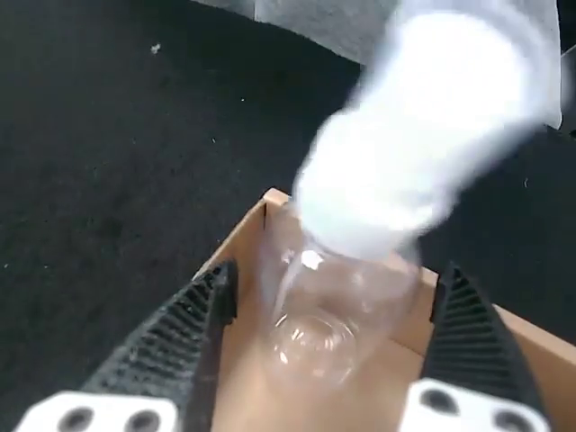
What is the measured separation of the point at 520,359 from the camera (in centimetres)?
8.7

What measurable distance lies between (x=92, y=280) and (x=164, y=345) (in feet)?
0.372

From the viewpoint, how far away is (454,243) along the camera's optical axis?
0.205 meters

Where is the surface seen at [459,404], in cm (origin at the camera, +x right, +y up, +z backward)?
(3.2, -3.6, -7.5)

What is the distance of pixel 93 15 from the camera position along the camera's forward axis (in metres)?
0.305

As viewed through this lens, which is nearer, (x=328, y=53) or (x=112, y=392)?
(x=112, y=392)

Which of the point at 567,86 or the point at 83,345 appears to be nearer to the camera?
the point at 83,345

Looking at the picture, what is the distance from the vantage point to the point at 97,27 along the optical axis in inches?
11.68

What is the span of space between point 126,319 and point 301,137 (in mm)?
136

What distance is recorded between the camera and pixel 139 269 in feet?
0.636

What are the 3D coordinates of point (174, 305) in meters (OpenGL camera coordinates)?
(-0.029, -0.025, -0.106)

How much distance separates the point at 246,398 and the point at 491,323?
106 mm

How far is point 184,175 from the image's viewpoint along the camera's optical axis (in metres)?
0.225

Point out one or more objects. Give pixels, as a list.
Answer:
- spray-topped bottle (324, 342)

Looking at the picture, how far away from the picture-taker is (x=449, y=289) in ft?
0.364

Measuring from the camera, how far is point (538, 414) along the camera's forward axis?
7.4cm

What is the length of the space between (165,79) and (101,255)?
0.423 feet

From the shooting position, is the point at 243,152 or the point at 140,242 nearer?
the point at 140,242
